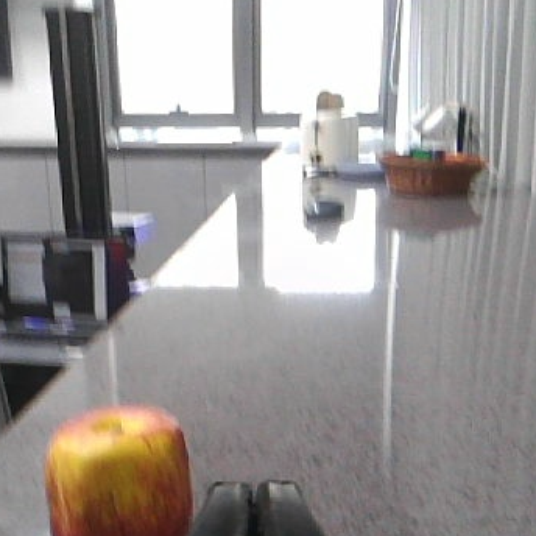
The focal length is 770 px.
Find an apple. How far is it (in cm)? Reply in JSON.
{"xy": [120, 490], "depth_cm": 32.8}
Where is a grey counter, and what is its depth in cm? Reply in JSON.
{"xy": [491, 402], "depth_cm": 55.6}
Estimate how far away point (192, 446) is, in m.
0.49
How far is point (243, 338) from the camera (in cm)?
71.9
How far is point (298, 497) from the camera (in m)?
0.12
